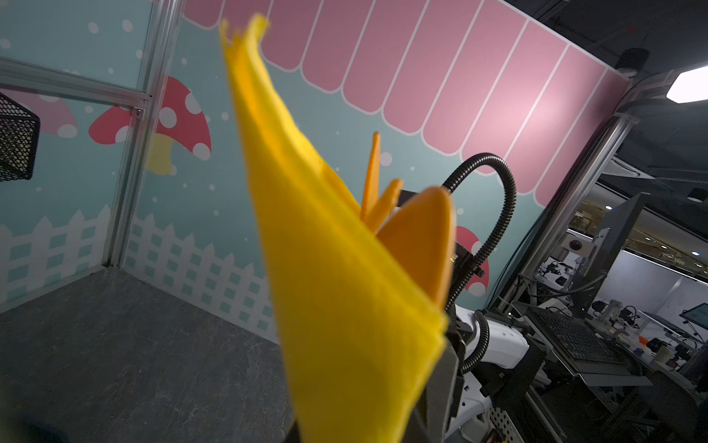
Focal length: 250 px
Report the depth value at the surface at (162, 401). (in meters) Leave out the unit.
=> 0.466
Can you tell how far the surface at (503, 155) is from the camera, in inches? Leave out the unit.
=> 23.4
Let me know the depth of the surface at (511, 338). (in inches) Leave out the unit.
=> 15.8
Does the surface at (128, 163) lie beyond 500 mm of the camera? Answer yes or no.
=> Yes.
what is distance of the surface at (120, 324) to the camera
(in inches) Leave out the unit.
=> 21.6
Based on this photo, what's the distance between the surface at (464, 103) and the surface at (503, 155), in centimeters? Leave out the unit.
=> 15.0
